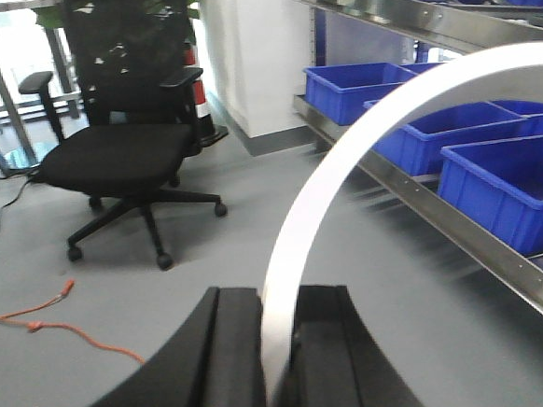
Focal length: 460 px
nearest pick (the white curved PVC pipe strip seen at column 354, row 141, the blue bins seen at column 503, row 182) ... the white curved PVC pipe strip
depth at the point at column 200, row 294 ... 1.6 meters
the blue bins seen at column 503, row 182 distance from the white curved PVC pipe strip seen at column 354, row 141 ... 1.2 meters
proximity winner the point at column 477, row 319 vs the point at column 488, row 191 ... the point at column 488, row 191
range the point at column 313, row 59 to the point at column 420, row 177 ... 1.0 meters
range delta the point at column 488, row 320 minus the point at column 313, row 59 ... -0.7 meters
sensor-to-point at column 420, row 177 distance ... 1.5 meters
